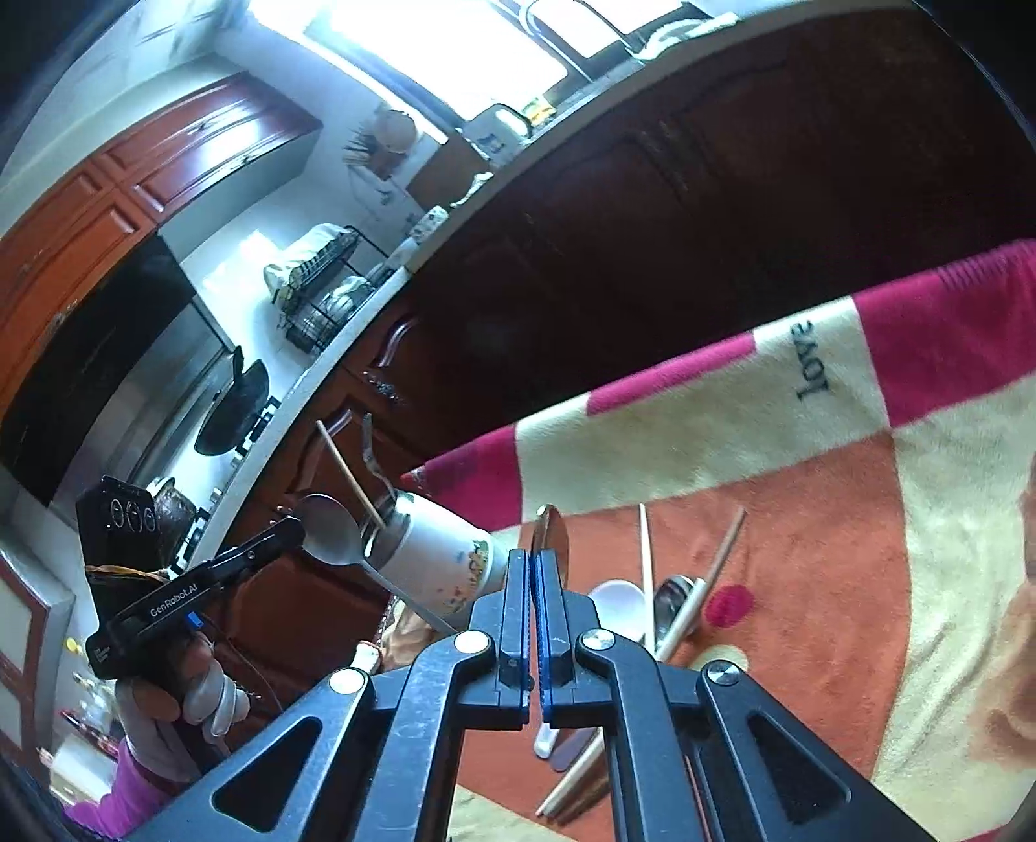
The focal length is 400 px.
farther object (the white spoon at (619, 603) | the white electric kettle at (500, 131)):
the white electric kettle
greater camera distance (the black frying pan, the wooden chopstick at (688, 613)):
the black frying pan
